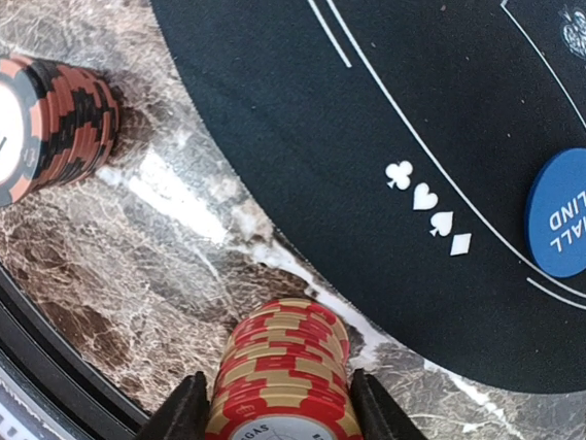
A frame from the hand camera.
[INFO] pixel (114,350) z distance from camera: 12.3 cm.
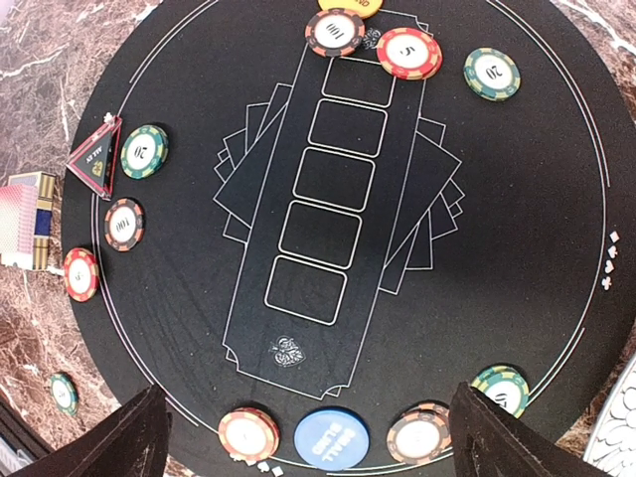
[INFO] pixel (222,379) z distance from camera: 21.4 cm.
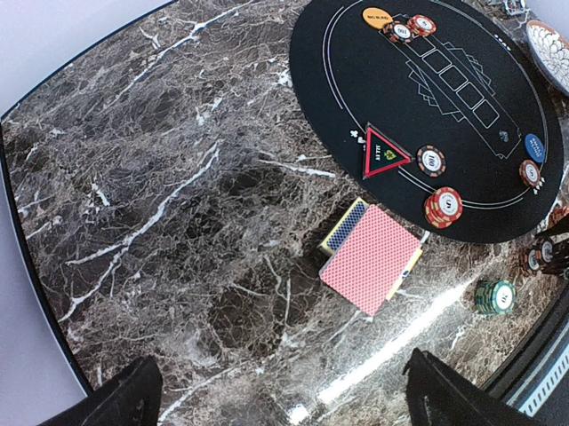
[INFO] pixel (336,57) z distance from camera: 36.5 cm.
